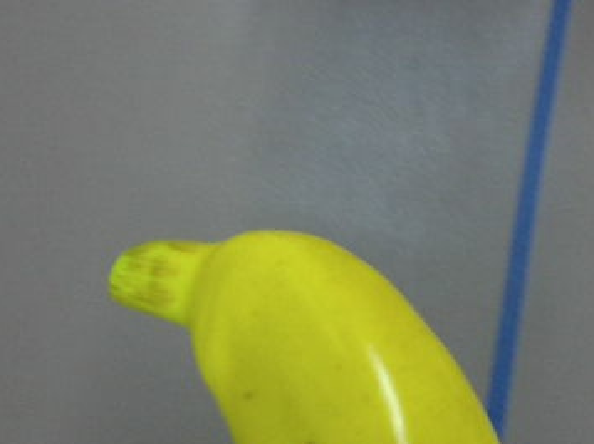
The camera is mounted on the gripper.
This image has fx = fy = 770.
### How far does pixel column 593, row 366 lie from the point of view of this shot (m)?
It's 0.368 m away.

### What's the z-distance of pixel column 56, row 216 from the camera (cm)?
Around 38.6 cm.

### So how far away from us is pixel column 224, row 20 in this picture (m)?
I'd estimate 0.421 m.

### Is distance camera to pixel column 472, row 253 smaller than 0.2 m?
no

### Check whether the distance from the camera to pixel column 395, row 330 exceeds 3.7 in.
yes

